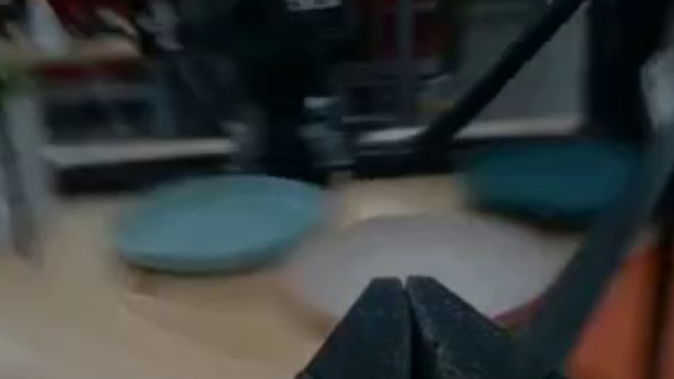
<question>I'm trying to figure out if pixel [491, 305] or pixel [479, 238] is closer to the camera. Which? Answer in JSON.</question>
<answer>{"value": "pixel [491, 305]"}</answer>
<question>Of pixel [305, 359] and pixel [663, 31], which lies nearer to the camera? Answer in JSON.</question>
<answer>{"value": "pixel [305, 359]"}</answer>
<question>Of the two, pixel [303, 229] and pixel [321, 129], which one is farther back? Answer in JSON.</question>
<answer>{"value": "pixel [321, 129]"}</answer>
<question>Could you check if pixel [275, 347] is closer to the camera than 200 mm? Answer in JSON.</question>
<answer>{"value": false}</answer>
